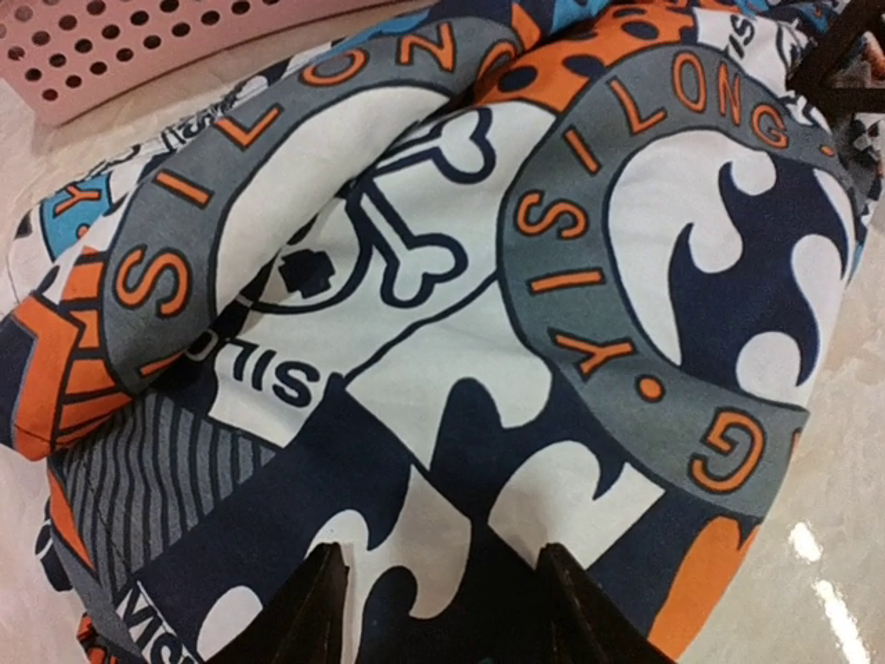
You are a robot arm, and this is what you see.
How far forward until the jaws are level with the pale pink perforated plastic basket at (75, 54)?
Approximately 4.7 in.
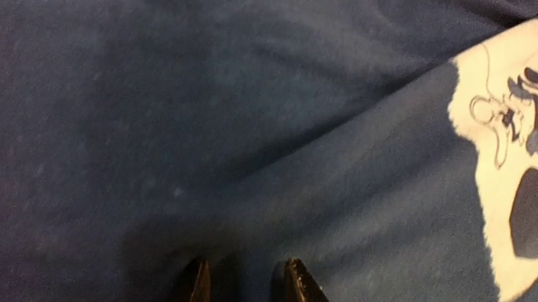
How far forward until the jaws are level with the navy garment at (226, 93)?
Approximately 1.9 in.
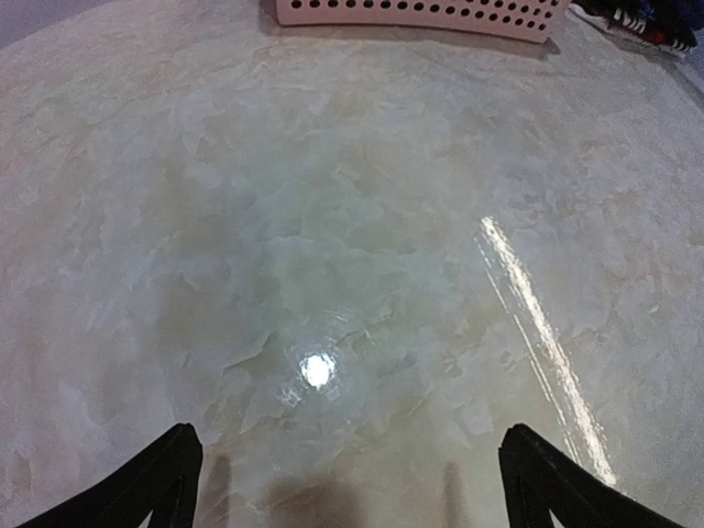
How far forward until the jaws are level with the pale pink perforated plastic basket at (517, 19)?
Approximately 11.5 in.
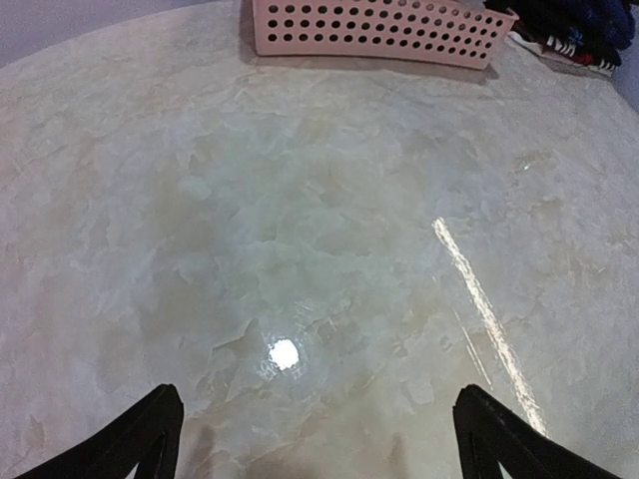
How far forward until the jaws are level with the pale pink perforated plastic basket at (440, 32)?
Approximately 11.5 in.
